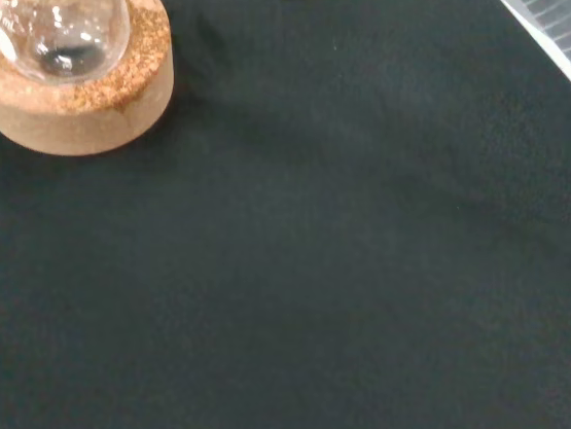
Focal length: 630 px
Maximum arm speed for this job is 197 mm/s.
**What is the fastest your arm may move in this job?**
197 mm/s

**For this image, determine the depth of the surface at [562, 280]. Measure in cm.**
25.6 cm.

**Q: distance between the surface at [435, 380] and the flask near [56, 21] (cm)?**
18.6 cm.

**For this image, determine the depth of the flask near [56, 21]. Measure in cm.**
22.1 cm.

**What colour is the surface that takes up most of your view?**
Very dark grey, almost black

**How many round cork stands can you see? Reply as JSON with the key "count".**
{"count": 1}

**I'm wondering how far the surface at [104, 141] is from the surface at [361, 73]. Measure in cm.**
12.0 cm.

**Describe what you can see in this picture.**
A dark surface fills most of the view, with a clear, rounded glass object on a round cork stand at the top left and part of a pale, ridged object at the top right corner.

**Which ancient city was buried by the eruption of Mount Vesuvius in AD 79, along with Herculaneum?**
Pompeii

